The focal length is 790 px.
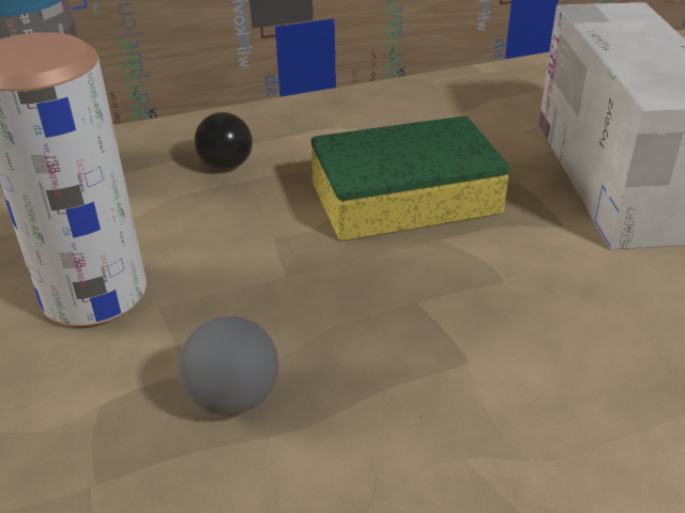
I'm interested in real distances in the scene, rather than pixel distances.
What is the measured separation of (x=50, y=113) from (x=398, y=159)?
0.20 m

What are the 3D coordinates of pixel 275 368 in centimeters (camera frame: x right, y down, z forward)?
(-2.9, 4.8, 34.0)

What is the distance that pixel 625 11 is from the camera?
499mm

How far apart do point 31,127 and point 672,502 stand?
30.0 cm

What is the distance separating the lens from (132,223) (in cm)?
39.1

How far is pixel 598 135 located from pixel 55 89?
0.29 metres

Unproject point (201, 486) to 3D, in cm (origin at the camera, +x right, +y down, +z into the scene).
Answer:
(-5.7, 9.3, 32.2)

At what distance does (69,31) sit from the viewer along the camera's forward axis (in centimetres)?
45.1

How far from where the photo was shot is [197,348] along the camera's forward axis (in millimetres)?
330

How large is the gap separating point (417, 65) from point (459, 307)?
2.051 ft

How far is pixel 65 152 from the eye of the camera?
0.34m

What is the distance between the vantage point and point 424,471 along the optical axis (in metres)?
0.33

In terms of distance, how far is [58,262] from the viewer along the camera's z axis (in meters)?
0.37

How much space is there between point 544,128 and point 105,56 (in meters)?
0.49

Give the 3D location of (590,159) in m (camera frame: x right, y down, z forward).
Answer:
(0.148, -0.058, 0.465)

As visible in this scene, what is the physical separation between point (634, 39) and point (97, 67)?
1.007 feet

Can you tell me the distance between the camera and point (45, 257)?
14.55 inches

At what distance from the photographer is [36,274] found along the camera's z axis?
0.38 metres
